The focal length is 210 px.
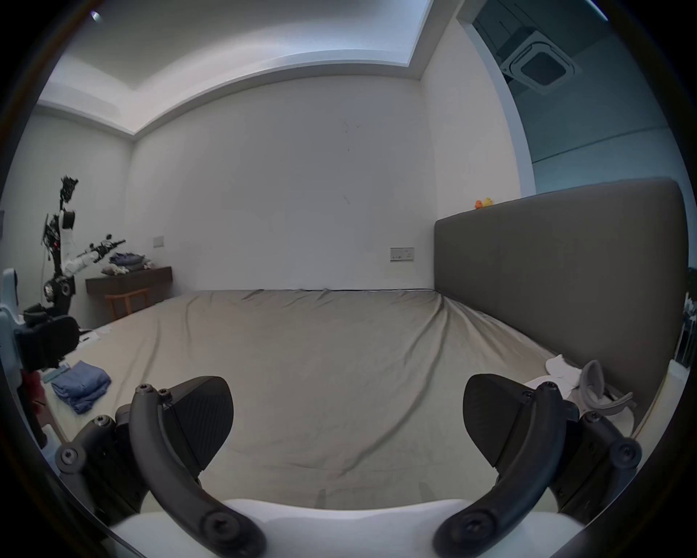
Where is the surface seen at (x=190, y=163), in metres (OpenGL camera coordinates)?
(-1.419, 1.042, -1.296)

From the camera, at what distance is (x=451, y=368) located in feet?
1.56

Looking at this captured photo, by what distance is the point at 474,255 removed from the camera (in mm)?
909

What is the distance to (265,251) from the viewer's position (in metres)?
1.45

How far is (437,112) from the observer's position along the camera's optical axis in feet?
3.66

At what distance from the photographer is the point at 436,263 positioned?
4.575 ft

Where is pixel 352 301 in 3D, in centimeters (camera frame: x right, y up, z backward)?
(2.1, -12.9, -118.1)

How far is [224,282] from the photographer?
147.5 cm

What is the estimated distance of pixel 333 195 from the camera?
54.75 inches

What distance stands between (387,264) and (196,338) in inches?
49.41

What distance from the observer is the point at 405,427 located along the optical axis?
306 mm

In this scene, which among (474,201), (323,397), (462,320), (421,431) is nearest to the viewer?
(421,431)

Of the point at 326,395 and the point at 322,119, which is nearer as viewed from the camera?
the point at 326,395

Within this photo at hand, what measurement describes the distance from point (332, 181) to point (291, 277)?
0.76 metres

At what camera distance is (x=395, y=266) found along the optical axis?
1477 mm

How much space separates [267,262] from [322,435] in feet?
4.43

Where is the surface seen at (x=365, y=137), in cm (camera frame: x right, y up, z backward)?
(12.3, 106.7, -131.9)

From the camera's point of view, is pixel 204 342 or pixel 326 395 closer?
pixel 326 395

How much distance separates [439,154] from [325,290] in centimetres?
132.5

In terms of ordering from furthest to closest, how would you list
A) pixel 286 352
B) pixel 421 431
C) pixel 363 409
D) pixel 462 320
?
pixel 462 320, pixel 286 352, pixel 363 409, pixel 421 431

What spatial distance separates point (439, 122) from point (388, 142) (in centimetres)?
42.9

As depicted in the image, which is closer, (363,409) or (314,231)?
(363,409)

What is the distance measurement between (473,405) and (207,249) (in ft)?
6.06
